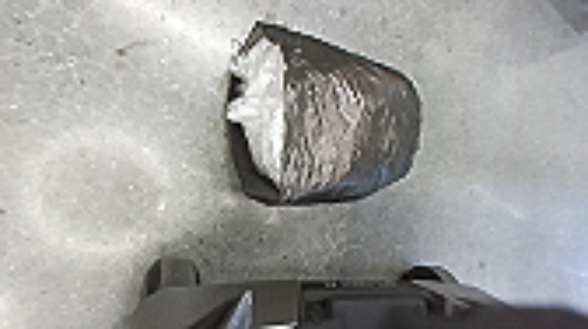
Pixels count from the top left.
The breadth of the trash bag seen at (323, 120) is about 33.2 cm.
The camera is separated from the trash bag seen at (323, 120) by 47.9 cm.
